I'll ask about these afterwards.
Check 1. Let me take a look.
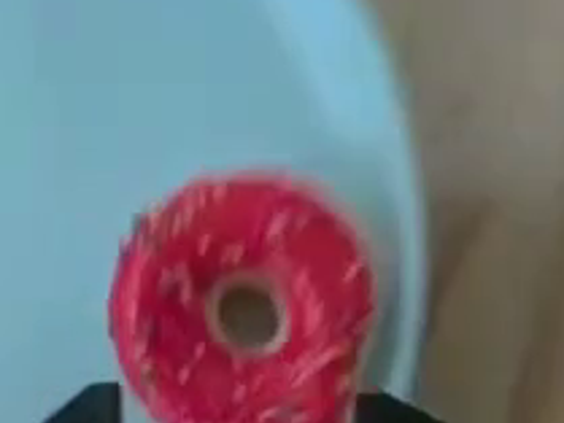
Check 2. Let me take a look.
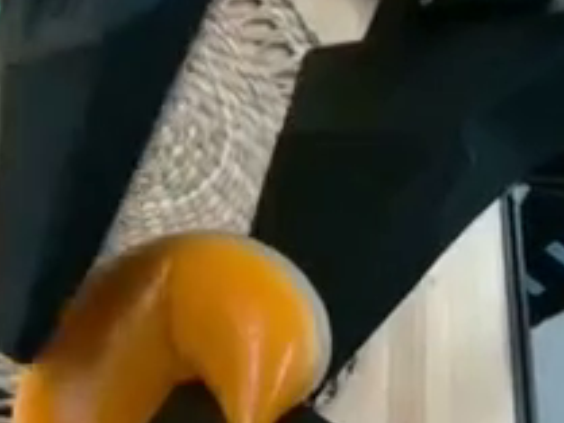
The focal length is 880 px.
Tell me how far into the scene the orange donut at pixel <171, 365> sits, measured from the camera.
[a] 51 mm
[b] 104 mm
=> b
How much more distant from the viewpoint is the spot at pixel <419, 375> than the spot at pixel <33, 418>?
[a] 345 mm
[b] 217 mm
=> a
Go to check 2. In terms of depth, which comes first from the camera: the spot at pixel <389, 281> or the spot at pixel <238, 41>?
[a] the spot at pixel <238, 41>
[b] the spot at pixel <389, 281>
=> b
